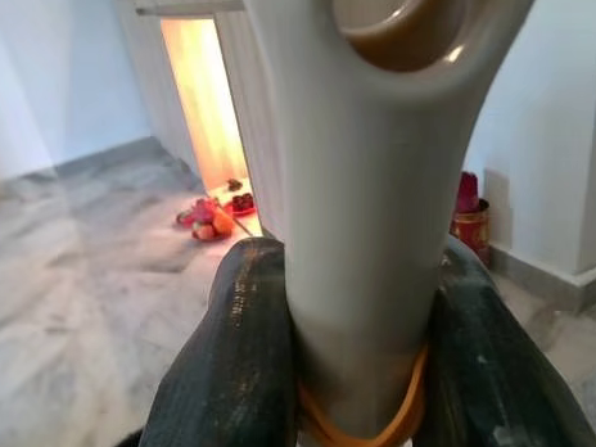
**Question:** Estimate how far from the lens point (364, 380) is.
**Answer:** around 7.0 centimetres

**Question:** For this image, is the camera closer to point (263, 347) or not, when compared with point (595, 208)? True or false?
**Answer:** true

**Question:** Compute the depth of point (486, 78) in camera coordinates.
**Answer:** around 6.3 centimetres

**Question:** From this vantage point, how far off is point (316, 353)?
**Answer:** around 7.0 centimetres

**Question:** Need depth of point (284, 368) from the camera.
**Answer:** around 6.3 centimetres

